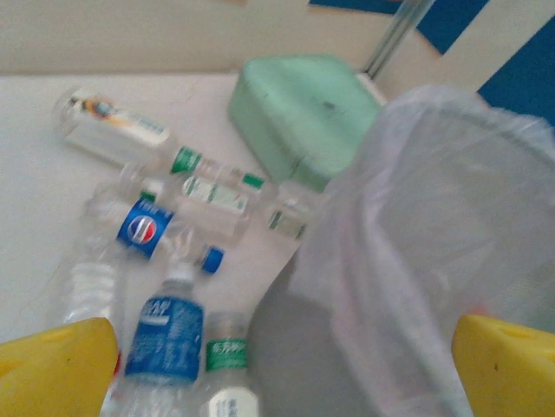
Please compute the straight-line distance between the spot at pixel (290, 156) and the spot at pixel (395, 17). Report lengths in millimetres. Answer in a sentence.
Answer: A straight line from the spot at pixel (290, 156) to the spot at pixel (395, 17) would be 526 mm long.
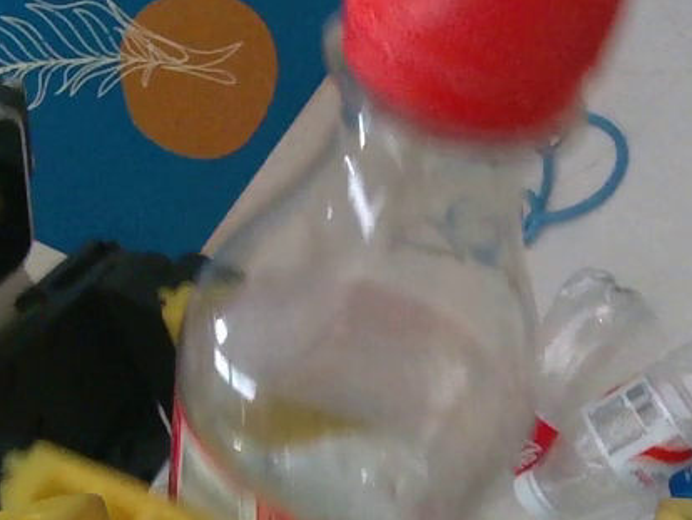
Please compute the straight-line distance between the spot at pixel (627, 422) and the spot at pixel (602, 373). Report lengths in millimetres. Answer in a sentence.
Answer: A straight line from the spot at pixel (627, 422) to the spot at pixel (602, 373) would be 94 mm long.
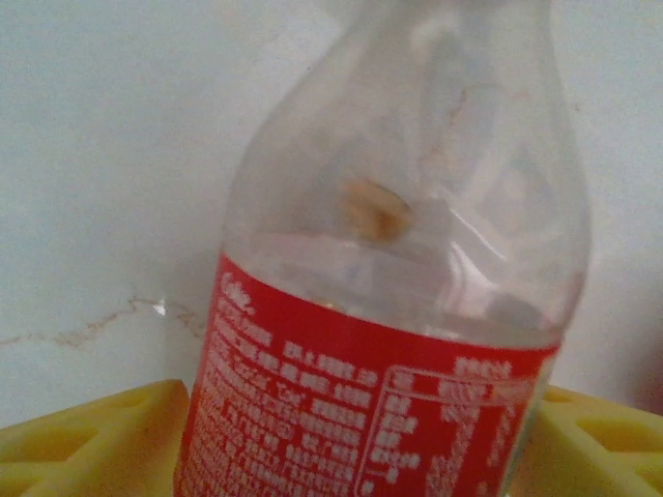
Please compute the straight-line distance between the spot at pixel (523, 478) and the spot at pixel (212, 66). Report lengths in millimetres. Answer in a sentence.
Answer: A straight line from the spot at pixel (523, 478) to the spot at pixel (212, 66) would be 111 mm long.
